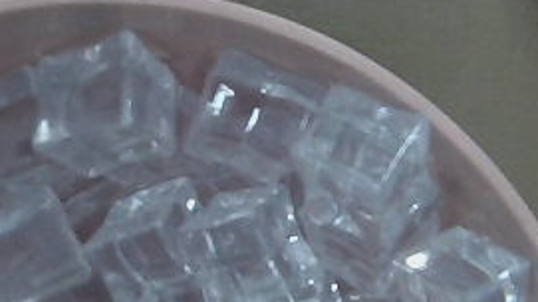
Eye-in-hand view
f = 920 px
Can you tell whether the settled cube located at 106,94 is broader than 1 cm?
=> yes
